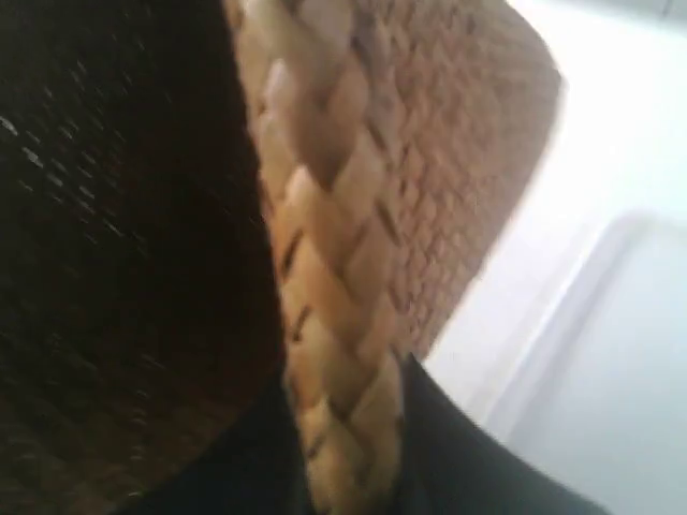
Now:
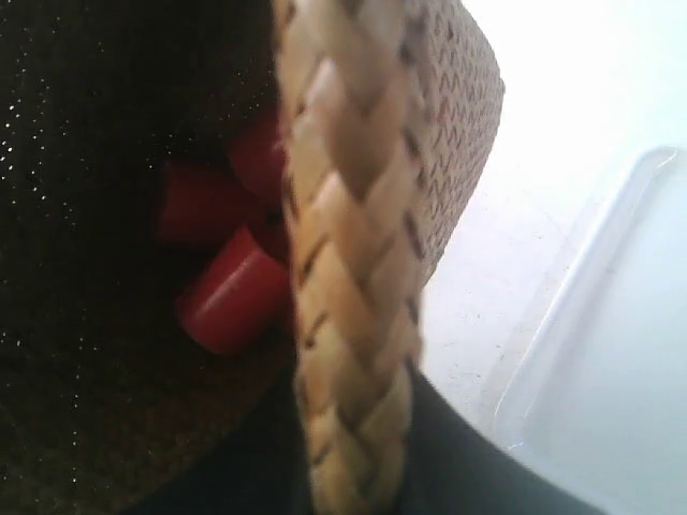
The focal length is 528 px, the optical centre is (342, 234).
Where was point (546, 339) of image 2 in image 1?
[531, 404]
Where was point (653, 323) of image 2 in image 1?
[633, 394]
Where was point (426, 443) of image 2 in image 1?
on the gripper
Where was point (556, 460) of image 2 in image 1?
out of view
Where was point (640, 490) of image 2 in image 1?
out of view
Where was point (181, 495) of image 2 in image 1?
on the gripper
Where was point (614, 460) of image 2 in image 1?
out of view
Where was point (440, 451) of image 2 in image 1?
on the gripper
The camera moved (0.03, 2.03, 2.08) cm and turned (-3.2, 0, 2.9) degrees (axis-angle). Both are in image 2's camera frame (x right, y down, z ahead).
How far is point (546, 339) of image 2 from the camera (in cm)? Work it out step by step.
In image 1: (531, 404)
Lens distortion: small
Without the rotation = (531, 404) rotated by (3.2, 0, -2.9) degrees = (536, 362)
Disparity in y = 362 − 339 = 23 px
Pixels from centre = 362 − 234 = 128 px
Depth = (focal length × move down − pixels from centre × move ahead) ÷ disparity = (528 × 2.03 − 128 × 2.08) ÷ 23 = (1071.84 − 266.24) ÷ 23 = 805.6 ÷ 23 = 35.0 cm
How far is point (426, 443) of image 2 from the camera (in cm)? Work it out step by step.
In image 1: it moves with the camera, so can't triangulate
Depth ≈ 7.3 cm
